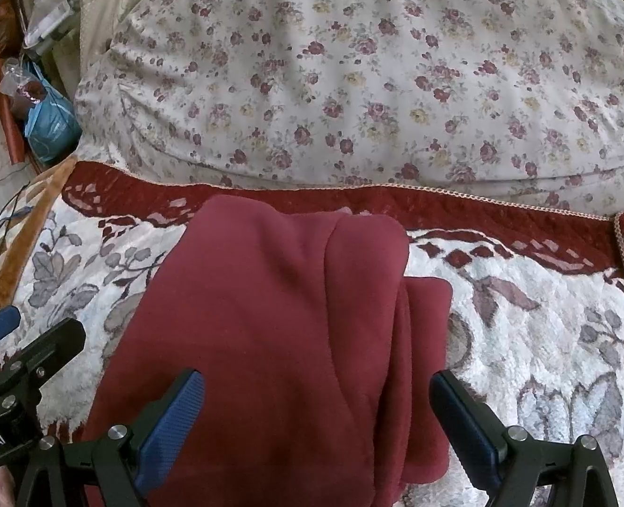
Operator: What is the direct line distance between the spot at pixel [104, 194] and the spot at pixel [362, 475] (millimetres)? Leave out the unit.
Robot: 610
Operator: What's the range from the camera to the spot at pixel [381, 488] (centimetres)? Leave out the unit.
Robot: 9.1
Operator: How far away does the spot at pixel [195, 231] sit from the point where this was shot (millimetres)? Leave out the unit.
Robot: 206
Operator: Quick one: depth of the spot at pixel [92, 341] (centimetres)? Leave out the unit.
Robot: 22.3
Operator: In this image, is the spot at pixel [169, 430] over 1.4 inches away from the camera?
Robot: yep
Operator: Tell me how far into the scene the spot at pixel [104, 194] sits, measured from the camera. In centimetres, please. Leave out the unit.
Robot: 46.1
